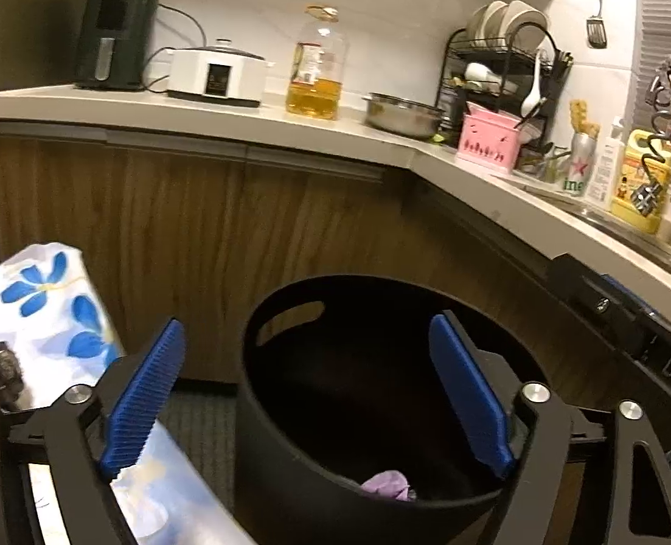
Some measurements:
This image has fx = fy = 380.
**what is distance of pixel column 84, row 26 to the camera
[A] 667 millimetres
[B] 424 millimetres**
A

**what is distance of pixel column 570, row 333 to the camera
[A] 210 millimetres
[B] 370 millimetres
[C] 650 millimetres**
B

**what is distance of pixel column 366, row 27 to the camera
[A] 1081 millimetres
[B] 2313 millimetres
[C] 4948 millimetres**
A

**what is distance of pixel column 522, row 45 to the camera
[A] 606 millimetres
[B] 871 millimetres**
B

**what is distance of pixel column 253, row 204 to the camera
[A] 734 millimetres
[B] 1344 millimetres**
A

